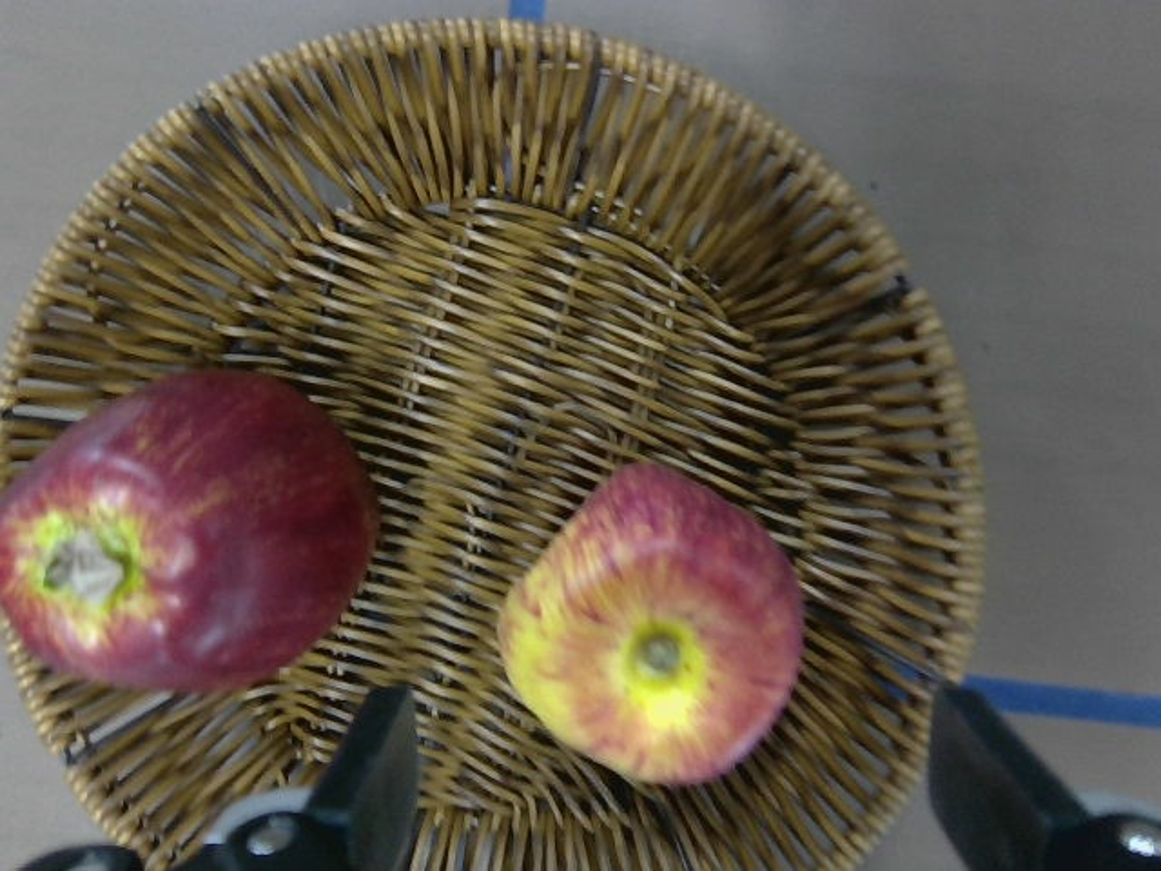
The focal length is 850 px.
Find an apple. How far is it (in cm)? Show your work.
Pixel: (650, 630)
Edge pixels: (566, 745), (758, 521)
Apparent span = √((758 - 566)² + (745 - 521)²) = 295 px
Real span ≈ 6.9 cm
Depth = focal length × real span / apparent span = 850 × 6.9 / 295 = 19.9 cm
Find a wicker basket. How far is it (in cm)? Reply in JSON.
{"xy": [534, 253], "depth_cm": 25.1}
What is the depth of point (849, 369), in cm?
23.0
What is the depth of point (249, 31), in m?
0.25
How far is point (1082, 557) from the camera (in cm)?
25.8
